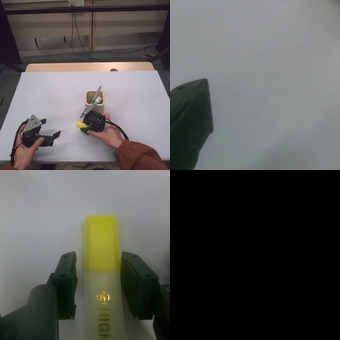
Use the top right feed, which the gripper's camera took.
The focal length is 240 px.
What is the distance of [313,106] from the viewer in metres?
0.159

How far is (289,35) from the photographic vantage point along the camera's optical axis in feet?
0.664

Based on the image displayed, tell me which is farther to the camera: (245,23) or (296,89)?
(245,23)

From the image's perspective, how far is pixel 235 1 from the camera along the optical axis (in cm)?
23.4

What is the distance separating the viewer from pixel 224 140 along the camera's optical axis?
14.8cm

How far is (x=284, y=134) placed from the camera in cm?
14.8

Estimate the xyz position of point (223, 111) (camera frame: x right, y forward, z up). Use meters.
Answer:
(-0.019, 0.160, -0.017)

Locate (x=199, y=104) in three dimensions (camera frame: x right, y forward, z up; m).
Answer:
(-0.018, 0.087, -0.006)

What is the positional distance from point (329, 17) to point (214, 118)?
5.45 inches

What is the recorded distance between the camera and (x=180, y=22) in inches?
8.52

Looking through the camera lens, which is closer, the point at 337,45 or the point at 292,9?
the point at 337,45

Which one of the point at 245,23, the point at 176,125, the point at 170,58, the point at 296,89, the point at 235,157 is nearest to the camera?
the point at 176,125

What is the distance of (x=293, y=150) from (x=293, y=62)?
7.0cm

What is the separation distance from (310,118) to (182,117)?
96 mm

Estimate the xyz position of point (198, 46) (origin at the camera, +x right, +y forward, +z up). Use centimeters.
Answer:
(-4.3, 19.7, 3.0)

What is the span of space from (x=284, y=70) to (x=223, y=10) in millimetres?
88

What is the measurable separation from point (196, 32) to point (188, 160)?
0.481 feet

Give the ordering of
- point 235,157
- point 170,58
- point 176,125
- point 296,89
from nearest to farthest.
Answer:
point 176,125 < point 235,157 < point 296,89 < point 170,58

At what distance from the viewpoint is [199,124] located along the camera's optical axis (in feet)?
0.284

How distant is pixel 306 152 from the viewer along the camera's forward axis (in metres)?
0.140

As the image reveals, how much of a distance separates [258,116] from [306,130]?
0.031 m

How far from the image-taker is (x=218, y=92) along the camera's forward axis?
0.554ft
